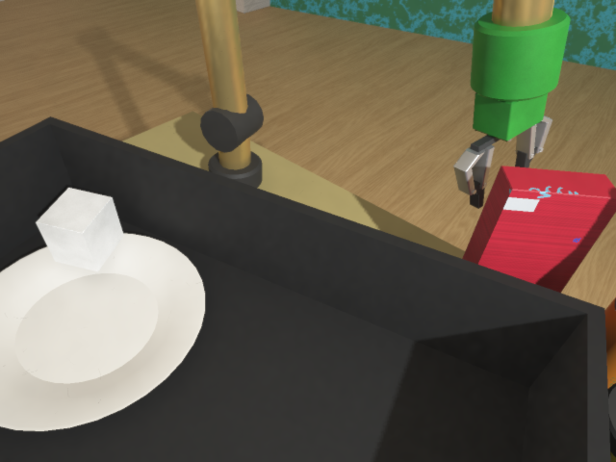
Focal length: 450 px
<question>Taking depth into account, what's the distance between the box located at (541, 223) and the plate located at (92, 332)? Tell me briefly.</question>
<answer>Estimated: 0.43 m.</answer>
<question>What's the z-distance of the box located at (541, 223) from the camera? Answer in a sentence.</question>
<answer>It's 0.38 m away.</answer>
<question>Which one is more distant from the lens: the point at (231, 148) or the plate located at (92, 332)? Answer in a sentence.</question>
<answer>The point at (231, 148) is more distant.</answer>
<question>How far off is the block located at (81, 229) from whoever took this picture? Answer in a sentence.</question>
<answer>The camera is 0.44 m from the block located at (81, 229).</answer>
